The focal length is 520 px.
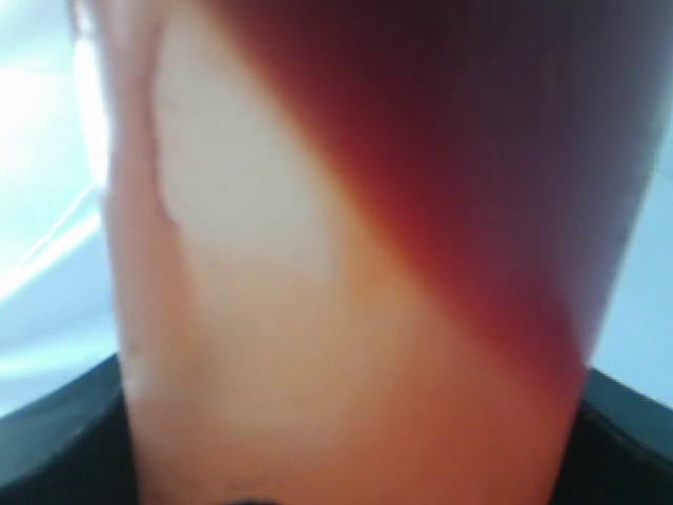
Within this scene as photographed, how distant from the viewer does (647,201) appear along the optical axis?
369 mm

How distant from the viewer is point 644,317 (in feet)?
1.171

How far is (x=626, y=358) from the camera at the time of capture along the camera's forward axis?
0.356m

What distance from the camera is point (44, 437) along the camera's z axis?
0.068 m

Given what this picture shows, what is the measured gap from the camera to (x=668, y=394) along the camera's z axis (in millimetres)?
344

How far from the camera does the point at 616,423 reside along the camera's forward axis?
0.074 meters
